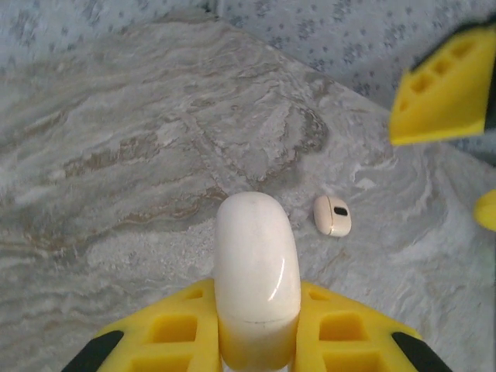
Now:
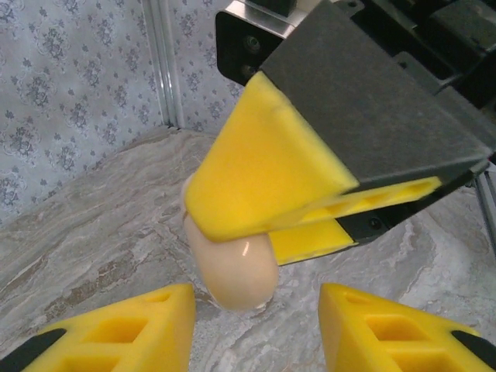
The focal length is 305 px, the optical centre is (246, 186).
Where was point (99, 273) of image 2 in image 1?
[121, 145]
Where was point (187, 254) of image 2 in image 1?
[212, 151]
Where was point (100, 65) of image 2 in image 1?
out of view
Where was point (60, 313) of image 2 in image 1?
[78, 173]
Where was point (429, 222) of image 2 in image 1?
[447, 188]
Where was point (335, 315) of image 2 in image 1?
moved
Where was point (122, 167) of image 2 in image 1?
[151, 41]
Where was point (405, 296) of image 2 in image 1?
[408, 247]
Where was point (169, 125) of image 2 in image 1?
[206, 9]
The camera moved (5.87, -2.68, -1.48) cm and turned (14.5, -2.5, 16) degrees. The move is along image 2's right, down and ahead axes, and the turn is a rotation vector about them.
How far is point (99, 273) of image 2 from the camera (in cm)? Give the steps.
Same point in image 1: (121, 145)
Lens distortion: small
Without the rotation = (121, 145) rotated by (-14.5, 2.5, -16) degrees = (139, 256)
Shift in x = 139 - 99 = 40 px
Pixels from centre = 139 - 246 = -107 px
Depth = (focal length * move right - pixels from centre * move ahead) / shift = (305 * 5.87 - (-107) * (-1.48)) / 40 = (1790.35 - 158.36) / 40 = 1631.99 / 40 = 40.8 cm
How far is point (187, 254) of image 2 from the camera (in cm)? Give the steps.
Same point in image 1: (212, 151)
Lens distortion: small
Without the rotation = (212, 151) rotated by (-14.5, 2.5, -16) degrees = (228, 237)
Shift in x = 228 - 187 = 41 px
Pixels from centre = 228 - 246 = -18 px
Depth = (focal length * move right - pixels from centre * move ahead) / shift = (305 * 5.87 - (-18) * (-1.48)) / 41 = (1790.35 - 26.64) / 41 = 1763.71 / 41 = 43.0 cm
